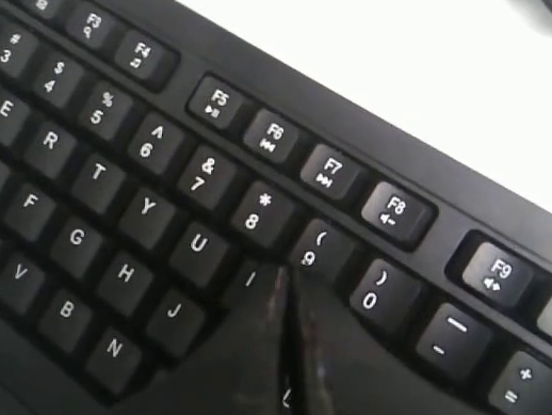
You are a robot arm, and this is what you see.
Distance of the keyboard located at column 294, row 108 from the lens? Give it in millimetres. 147
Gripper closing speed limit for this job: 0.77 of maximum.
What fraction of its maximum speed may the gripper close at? The gripper may close at up to 0.77 of its maximum speed.
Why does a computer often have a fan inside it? A fan moves air over the hot parts to keep them from overheating.
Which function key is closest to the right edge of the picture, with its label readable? The F9 key.
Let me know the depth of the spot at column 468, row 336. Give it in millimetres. 130
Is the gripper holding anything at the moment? No, it looks empty.
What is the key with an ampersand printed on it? The 7 key.
